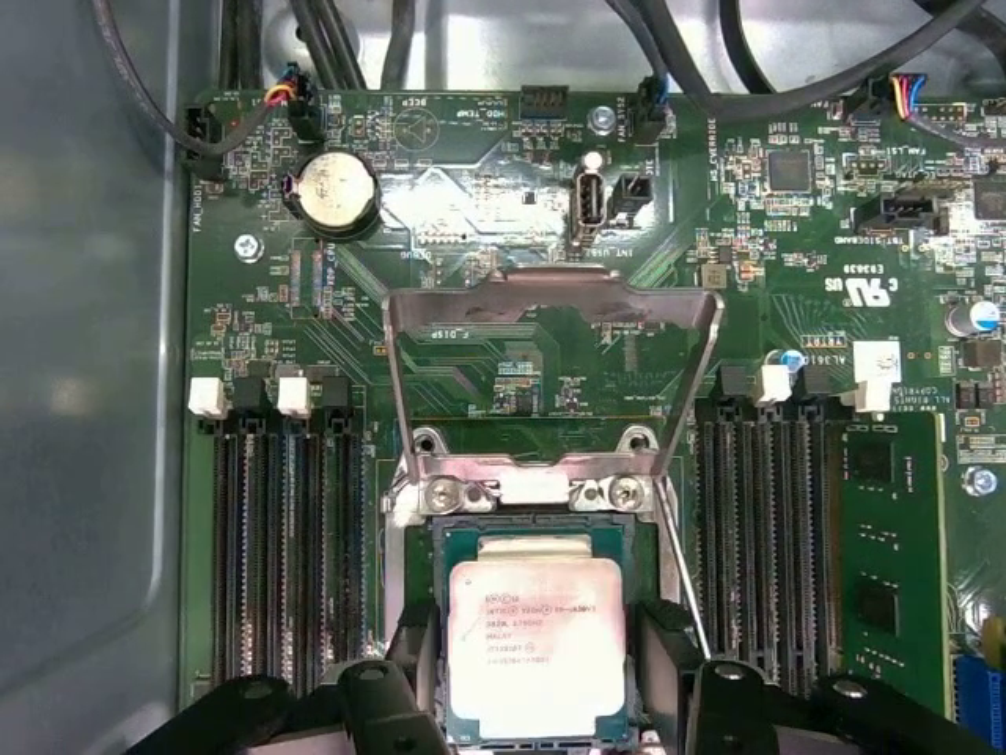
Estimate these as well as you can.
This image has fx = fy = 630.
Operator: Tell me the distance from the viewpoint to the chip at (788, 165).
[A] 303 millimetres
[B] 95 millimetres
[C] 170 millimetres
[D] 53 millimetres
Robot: C
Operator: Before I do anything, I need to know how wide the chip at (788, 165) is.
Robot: 12 millimetres.
